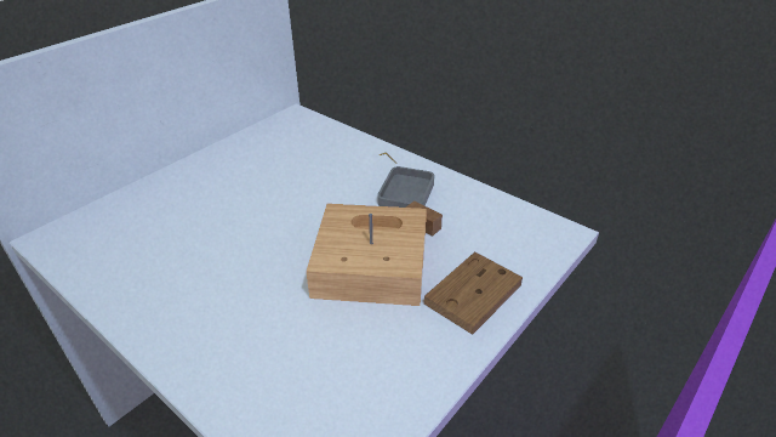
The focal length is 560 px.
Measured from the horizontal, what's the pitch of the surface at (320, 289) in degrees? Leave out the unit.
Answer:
90
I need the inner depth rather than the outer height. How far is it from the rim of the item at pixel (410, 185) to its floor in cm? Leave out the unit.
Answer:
1.7
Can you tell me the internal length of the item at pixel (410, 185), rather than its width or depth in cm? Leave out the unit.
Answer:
11.4
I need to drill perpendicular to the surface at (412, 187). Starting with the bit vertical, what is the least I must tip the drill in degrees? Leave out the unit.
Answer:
0
